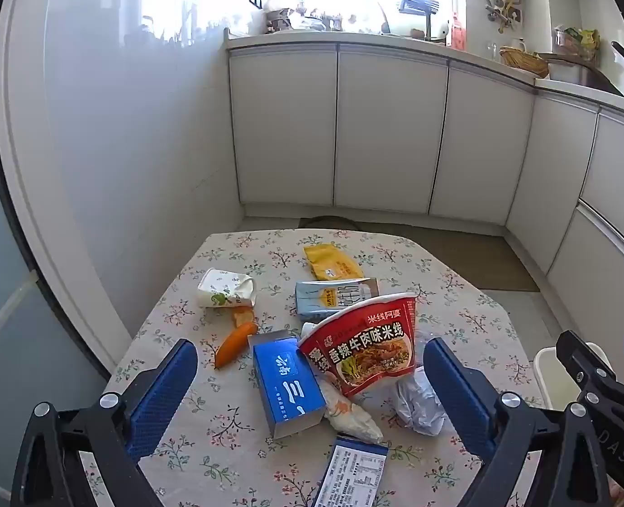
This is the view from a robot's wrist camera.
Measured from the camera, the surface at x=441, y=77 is 77.8 cm away.
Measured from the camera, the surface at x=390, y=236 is 58.9 cm away.
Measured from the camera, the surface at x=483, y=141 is 88.1 cm away.
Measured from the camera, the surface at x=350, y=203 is 112.3 cm away.
